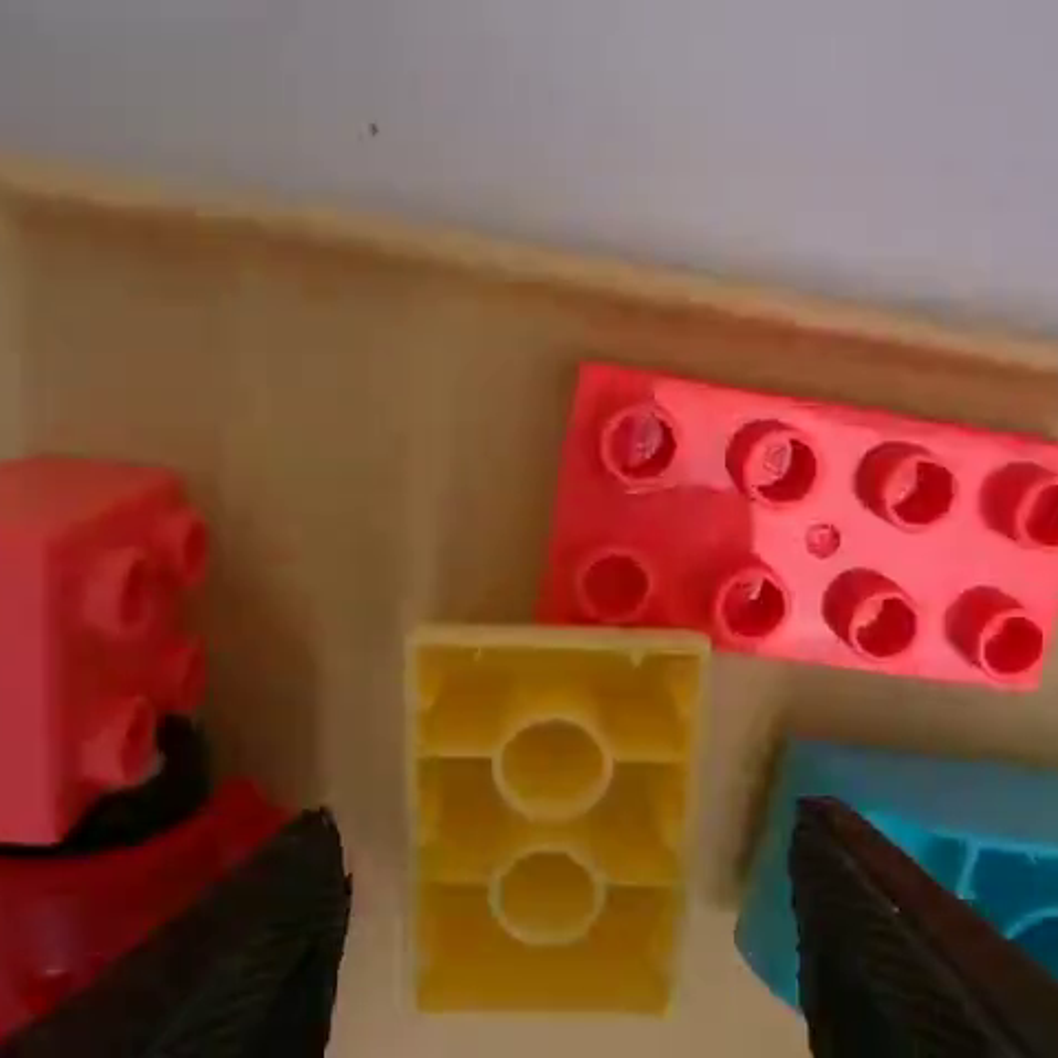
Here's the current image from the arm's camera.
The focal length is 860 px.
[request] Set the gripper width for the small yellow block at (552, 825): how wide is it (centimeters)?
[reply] The small yellow block at (552, 825): about 3.1 cm.
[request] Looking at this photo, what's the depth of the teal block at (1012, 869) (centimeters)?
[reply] The camera is 10.3 cm from the teal block at (1012, 869).
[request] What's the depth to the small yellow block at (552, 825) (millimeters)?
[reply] 98 mm, roughly.
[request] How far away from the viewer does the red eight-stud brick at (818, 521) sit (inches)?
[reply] Somewhere near 4.0 in.
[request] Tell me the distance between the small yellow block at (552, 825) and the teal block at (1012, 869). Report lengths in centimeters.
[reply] About 5.6 cm, straight-line.
